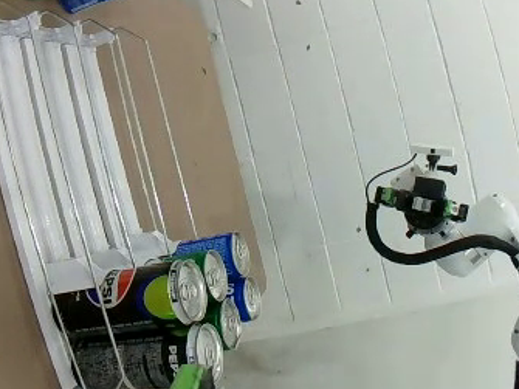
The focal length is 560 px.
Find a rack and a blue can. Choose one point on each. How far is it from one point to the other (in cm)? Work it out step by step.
Rack: at (73, 166), depth ~ 56.9 cm
Blue can: at (245, 292), depth ~ 60.8 cm
Offset across the image ~ 22.9 cm
Depth offset = 60.8 - 56.9 = 3.9 cm
Total distance = sqrt(offset across the image**2 + depth offset**2) = sqrt(22.9**2 + 3.9**2) = 23.2 cm
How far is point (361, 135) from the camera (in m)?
1.982
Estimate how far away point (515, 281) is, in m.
1.939
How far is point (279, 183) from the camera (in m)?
2.081
